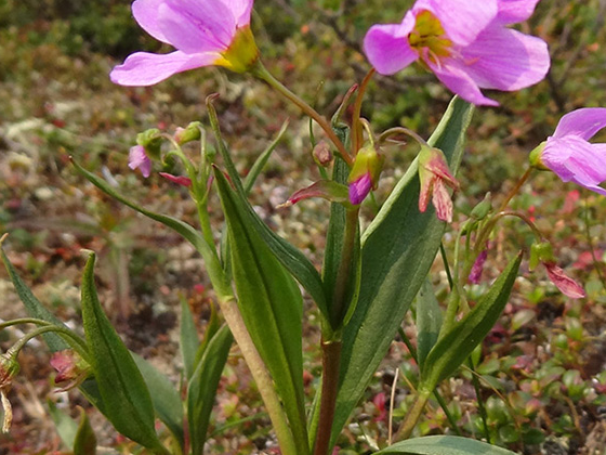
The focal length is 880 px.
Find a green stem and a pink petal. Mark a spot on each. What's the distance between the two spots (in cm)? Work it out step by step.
Green stem: pixel (330, 369), depth ≈ 14.6 cm
Pink petal: pixel (157, 67), depth ≈ 12.8 cm
Difference in the image plane ≈ 5.3 cm
Depth difference = 14.6 − 12.8 = 1.8 cm
Distance = √(difference in the image plane² + depth difference²) = √(5.3² + 1.8²) = 5.6 cm
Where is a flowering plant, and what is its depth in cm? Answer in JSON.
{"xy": [331, 284], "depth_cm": 14.5}
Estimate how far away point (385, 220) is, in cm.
16.0
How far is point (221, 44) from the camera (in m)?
0.129
